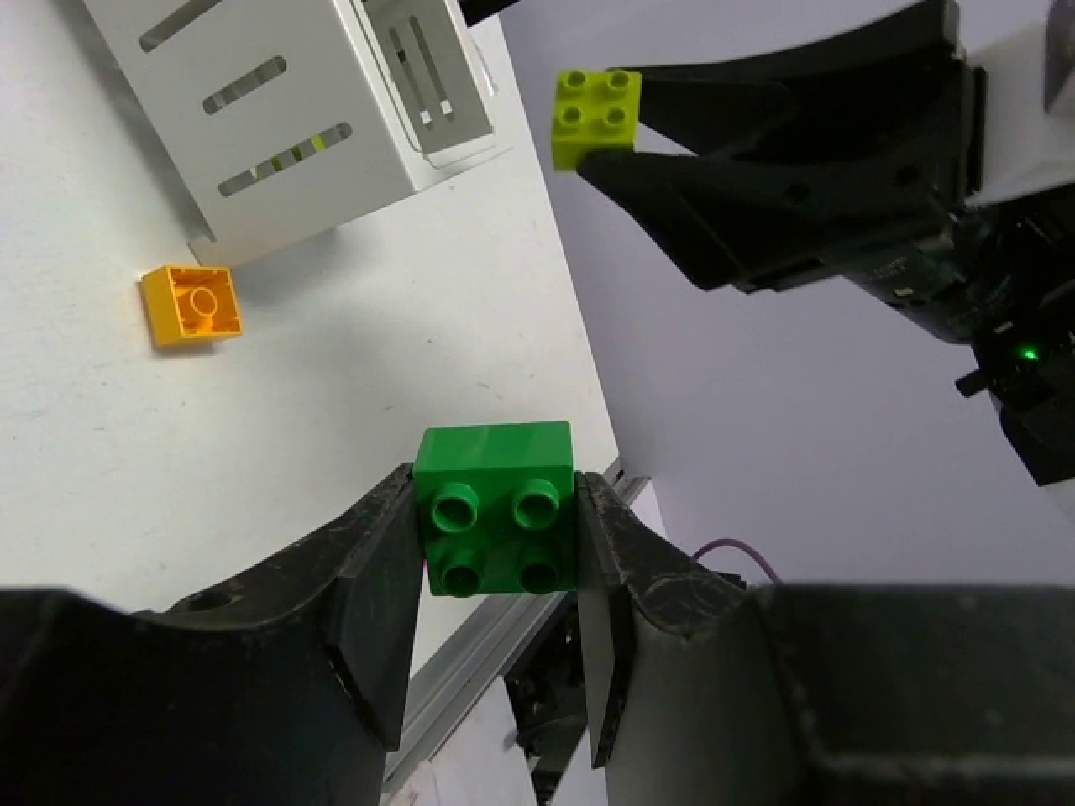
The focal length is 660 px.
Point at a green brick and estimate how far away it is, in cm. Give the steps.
Position in the image: (494, 486)
Edges: (491, 427), (498, 591)
Apparent size = √((498 - 491)² + (591 - 427)²) = 164 px
True size ≈ 3.4 cm
Distance = focal length · true size / apparent size = 660 · 3.4 / 164 = 13.7 cm
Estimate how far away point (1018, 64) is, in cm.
21.3
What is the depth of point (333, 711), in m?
0.076
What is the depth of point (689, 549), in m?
0.811
